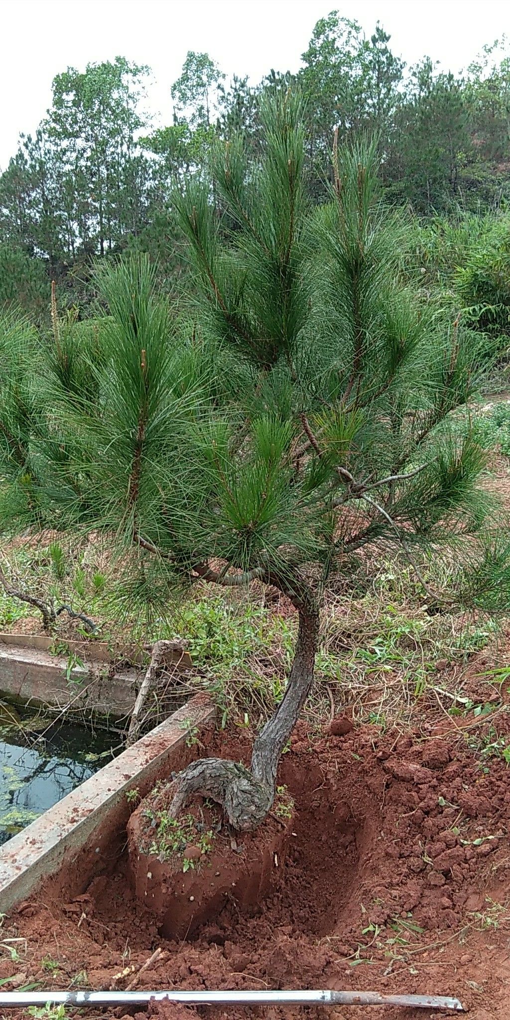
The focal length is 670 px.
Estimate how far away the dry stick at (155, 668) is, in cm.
249.8
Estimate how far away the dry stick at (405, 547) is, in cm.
158.4
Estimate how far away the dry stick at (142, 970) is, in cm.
139.6
